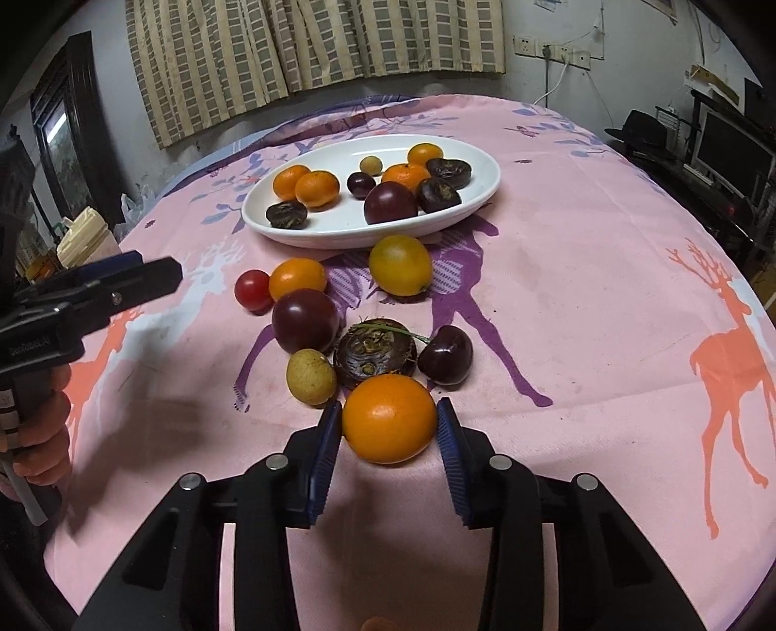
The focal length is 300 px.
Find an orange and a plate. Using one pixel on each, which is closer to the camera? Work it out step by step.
Orange: at (389, 415), depth ≈ 10.6 cm
Plate: at (340, 231), depth ≈ 18.3 cm
Depths: 10.6 < 18.3
Closer to the camera: orange
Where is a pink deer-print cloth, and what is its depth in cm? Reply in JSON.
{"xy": [623, 347], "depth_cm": 13.8}
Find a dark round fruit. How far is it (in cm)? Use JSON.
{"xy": [305, 318], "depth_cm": 14.9}
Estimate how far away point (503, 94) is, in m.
0.810
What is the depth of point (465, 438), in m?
0.089
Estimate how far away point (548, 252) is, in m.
0.197
